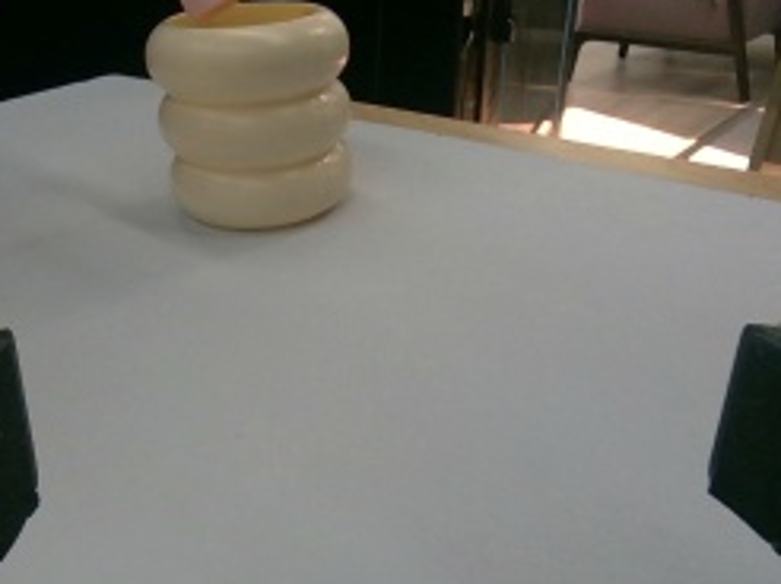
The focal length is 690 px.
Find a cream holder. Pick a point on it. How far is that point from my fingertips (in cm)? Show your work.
Where the fingertips would meet: at (377, 405), depth: about 11.2 cm
Cream holder: at (246, 65), depth: about 31.8 cm
Ahead = object depth - fingertip depth = 31.8 - 11.2 = 20.6 cm
Right of the fingertips: about -4.4 cm
Down from the fingertips: about -14.5 cm
Straight-line distance = sqrt(ahead^2 + right^2 + down^2) = sqrt(20.6^2 + (-4.4)^2 + (-14.5)^2) = 25.6 cm
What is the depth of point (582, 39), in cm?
307.6
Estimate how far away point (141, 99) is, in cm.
61.5
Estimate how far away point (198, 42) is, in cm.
31.6
